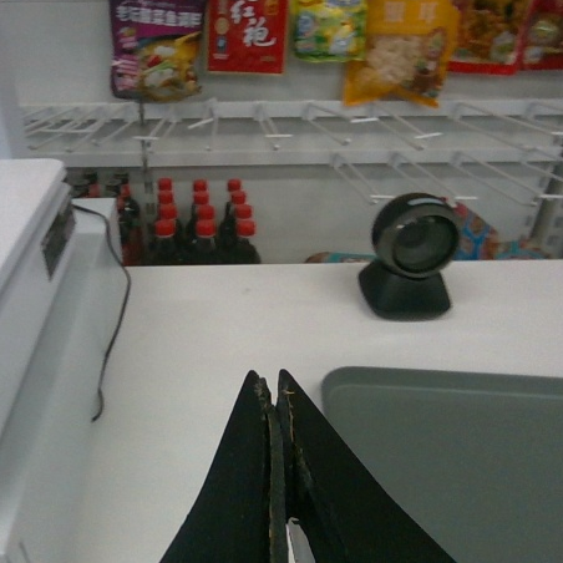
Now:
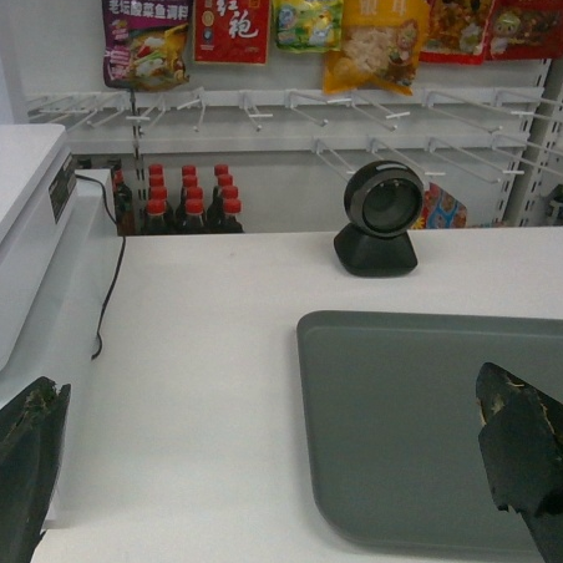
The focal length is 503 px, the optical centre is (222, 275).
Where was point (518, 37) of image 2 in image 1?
[555, 46]
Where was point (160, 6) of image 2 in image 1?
[170, 13]
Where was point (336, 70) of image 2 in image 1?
[358, 80]
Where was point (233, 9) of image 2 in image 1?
[249, 16]
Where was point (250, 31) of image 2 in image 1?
[267, 39]
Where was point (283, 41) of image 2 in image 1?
[301, 50]
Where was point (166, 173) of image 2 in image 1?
[176, 188]
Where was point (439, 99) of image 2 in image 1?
[467, 111]
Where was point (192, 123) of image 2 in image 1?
[204, 136]
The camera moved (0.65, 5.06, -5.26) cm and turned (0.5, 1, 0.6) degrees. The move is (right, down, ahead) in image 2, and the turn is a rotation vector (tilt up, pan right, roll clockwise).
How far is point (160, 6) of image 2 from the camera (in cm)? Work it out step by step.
Same point in image 1: (170, 13)
Lens distortion: small
With the camera's turn undone = (170, 13) rotated by (-0.5, -1, -0.6) degrees = (159, 19)
Shift in y = 19 - 6 = 13 px
Pixels from centre = 19 - 275 = -256 px
Depth = (focal length * move down - pixels from centre * move ahead) / shift = (503 * 5.06 - (-256) * (-5.26)) / 13 = (2545.18 - 1346.56) / 13 = 1198.62 / 13 = 92.2 cm
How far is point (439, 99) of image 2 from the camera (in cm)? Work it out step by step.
Same point in image 1: (467, 111)
Lens distortion: small
With the camera's turn undone = (467, 111) rotated by (-0.5, -1, -0.6) degrees = (454, 115)
Shift in y = 115 - 99 = 16 px
Pixels from centre = 115 - 275 = -160 px
Depth = (focal length * move down - pixels from centre * move ahead) / shift = (503 * 5.06 - (-160) * (-5.26)) / 16 = (2545.18 - 841.6) / 16 = 1703.58 / 16 = 106.5 cm
